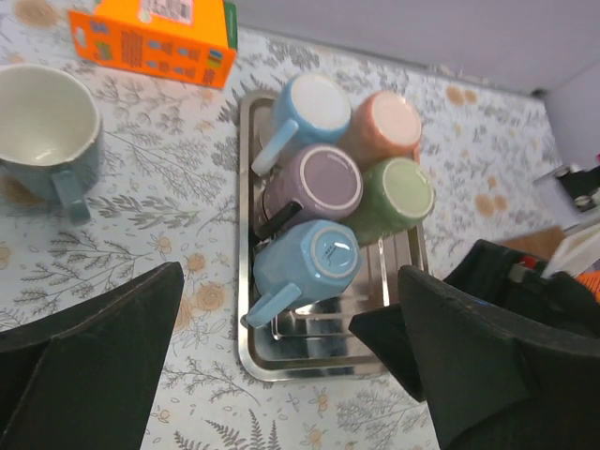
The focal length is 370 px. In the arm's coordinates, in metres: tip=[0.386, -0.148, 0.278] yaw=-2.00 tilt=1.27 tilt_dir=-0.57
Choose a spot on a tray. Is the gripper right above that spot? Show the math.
Tray: at (307, 342)
Spot straight below the gripper: (186, 328)
Offset right in the image ~ 0.131 m
Offset up in the image ~ -0.008 m
Image right, in the arm's axes = (cos(yaw), sin(yaw)) = (cos(-2.00), sin(-2.00)) = (-0.416, -0.909)
Image up, in the arm's axes = (-sin(yaw), cos(yaw)) = (0.909, -0.416)
Move = offset right * image right + offset up * image up = 0.131 * (-0.416, -0.909) + (-0.008) * (0.909, -0.416) = (-0.062, -0.116) m
Goal = tip + move = (0.386, -0.148) + (-0.062, -0.116) = (0.324, -0.264) m
Distance to move = sqrt((-0.062)**2 + (-0.116)**2) = 0.132 m
Lined up (within 0.02 m)? 0.132 >= 0.02, so no
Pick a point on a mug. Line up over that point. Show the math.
Mug: at (51, 121)
Spot straight below the gripper: (186, 328)
Offset right in the image ~ -0.143 m
Offset up in the image ~ 0.159 m
Image right, in the arm's axes = (cos(yaw), sin(yaw)) = (cos(-2.00), sin(-2.00)) = (-0.416, -0.909)
Image up, in the arm's axes = (-sin(yaw), cos(yaw)) = (0.909, -0.416)
Move = offset right * image right + offset up * image up = -0.143 * (-0.416, -0.909) + 0.159 * (0.909, -0.416) = (0.204, 0.064) m
Goal = tip + move = (0.386, -0.148) + (0.204, 0.064) = (0.590, -0.084) m
Distance to move = sqrt(0.204**2 + 0.064**2) = 0.214 m
Lined up to begin with (within 0.02 m)? 0.214 >= 0.02, so no
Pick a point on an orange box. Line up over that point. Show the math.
Orange box: at (178, 39)
Spot straight below the gripper: (186, 328)
Offset right in the image ~ -0.053 m
Offset up in the image ~ 0.279 m
Image right, in the arm's axes = (cos(yaw), sin(yaw)) = (cos(-2.00), sin(-2.00)) = (-0.416, -0.909)
Image up, in the arm's axes = (-sin(yaw), cos(yaw)) = (0.909, -0.416)
Move = offset right * image right + offset up * image up = -0.053 * (-0.416, -0.909) + 0.279 * (0.909, -0.416) = (0.276, -0.068) m
Goal = tip + move = (0.386, -0.148) + (0.276, -0.068) = (0.662, -0.216) m
Distance to move = sqrt(0.276**2 + (-0.068)**2) = 0.284 m
Lined up to begin with (within 0.02 m)? 0.284 >= 0.02, so no
